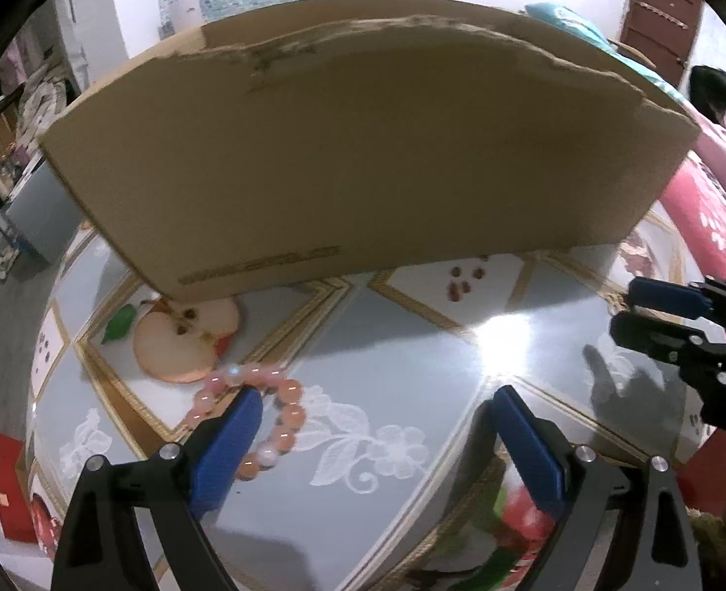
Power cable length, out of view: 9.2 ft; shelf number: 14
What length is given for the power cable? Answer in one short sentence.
The power cable is given as 9.2 ft long.
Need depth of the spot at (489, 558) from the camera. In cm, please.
7.9 centimeters
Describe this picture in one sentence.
A gripper with dark blue fingertips reaches over a table with a patterned cover, where a loop of pinkish beads lies in front of an open cardboard box.
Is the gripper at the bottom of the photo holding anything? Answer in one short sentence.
It doesn't seem to be gripping anything, though its left finger is over part of the beaded loop.
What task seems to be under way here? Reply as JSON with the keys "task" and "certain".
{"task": "possibly picking up the beaded bracelet and putting it in the cardboard box", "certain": false}
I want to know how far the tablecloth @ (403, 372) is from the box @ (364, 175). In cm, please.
7.9 centimeters
